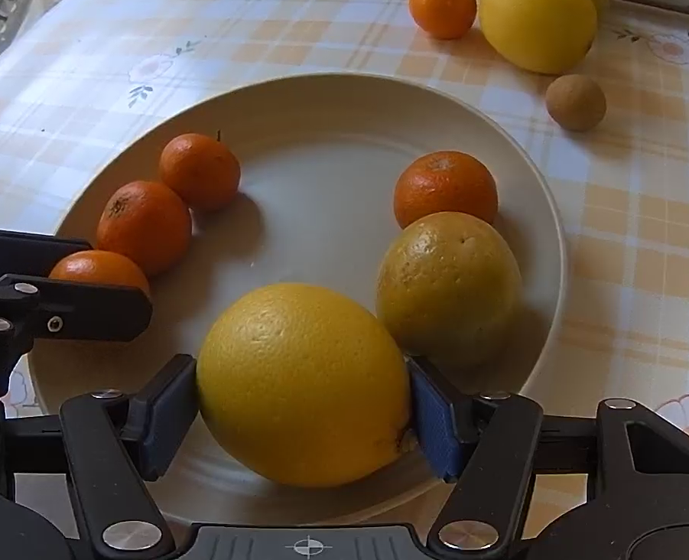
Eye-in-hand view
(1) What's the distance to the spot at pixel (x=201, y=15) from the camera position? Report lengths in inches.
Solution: The camera is 14.5 in from the spot at pixel (x=201, y=15).
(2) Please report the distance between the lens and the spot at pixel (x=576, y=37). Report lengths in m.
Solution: Its depth is about 0.238 m.
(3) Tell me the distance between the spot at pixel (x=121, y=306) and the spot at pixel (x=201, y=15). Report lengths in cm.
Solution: Approximately 27.6 cm.
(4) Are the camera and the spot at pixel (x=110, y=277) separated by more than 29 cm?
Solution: no
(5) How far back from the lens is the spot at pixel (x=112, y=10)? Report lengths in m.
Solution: I'd say 0.407 m.
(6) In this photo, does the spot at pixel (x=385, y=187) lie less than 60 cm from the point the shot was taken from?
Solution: yes
